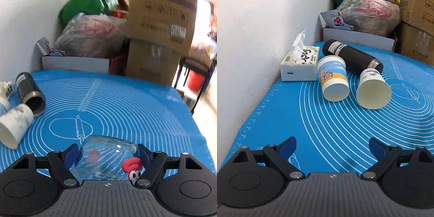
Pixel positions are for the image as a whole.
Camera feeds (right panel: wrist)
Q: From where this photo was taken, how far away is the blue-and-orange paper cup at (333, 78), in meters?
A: 0.225 meters
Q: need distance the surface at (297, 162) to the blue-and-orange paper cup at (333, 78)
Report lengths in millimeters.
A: 156 millimeters
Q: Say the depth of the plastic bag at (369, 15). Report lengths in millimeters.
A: 470 millimeters
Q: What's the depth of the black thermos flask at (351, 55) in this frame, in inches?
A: 12.0 inches
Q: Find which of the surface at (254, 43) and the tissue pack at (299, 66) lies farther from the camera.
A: the tissue pack at (299, 66)
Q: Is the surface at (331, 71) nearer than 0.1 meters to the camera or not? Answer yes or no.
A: no
